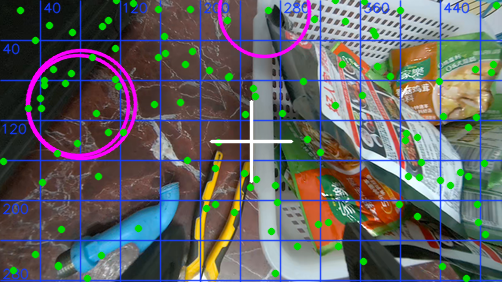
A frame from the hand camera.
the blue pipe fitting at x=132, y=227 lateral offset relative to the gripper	12.3cm to the left.
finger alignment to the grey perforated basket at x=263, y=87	0.0cm to the left / 2.6cm up.
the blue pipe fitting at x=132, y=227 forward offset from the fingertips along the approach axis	6.9cm.
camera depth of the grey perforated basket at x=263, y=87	17.7cm.
